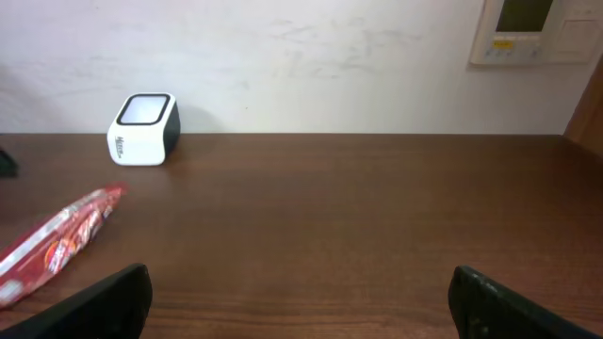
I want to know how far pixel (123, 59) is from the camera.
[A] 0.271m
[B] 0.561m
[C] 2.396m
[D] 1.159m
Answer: B
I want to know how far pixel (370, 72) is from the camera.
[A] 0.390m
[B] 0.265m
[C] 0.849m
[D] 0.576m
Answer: D
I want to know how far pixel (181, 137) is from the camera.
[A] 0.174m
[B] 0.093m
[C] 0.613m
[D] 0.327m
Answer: C
